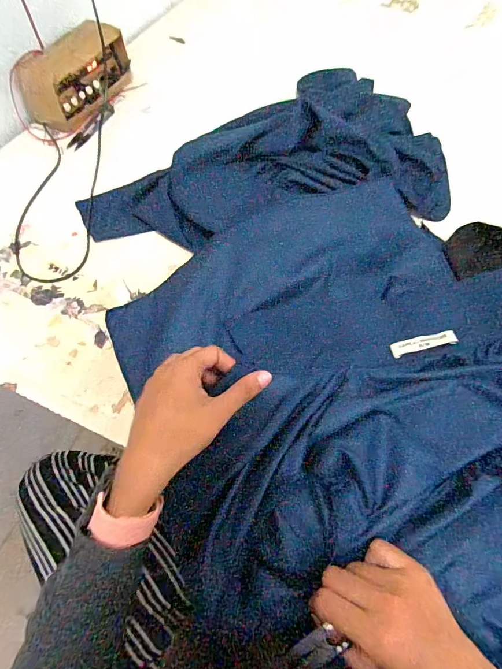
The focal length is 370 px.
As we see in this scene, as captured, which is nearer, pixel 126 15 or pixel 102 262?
pixel 102 262

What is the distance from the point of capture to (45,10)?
1.861 feet

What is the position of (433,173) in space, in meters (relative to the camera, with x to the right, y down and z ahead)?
(0.241, -0.213, 0.489)

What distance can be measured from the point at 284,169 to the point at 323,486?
1.276 feet

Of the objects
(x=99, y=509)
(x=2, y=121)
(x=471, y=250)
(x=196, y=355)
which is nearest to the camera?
(x=99, y=509)

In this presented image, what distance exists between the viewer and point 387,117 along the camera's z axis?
1.678ft

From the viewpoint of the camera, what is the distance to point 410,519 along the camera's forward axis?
0.323 metres

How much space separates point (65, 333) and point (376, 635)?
403 millimetres

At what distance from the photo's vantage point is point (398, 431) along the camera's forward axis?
0.350 meters

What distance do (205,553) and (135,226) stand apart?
39.3 cm

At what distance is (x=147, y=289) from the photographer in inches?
18.15

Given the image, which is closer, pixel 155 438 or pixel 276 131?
pixel 155 438

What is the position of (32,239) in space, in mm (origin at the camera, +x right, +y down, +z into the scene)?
(-288, -126, 489)

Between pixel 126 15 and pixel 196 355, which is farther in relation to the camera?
pixel 126 15

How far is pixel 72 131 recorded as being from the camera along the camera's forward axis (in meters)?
0.584

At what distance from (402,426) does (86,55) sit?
27.71 inches

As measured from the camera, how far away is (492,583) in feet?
1.019

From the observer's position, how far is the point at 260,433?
336mm

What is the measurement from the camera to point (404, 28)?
2.550ft

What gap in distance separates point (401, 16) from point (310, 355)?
2.804 ft

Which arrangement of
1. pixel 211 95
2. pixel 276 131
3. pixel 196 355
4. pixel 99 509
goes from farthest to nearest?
pixel 211 95
pixel 276 131
pixel 196 355
pixel 99 509

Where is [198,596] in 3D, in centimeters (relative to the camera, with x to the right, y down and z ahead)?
(-4.1, 20.3, 28.7)

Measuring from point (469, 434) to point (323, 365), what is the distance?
15.1 cm
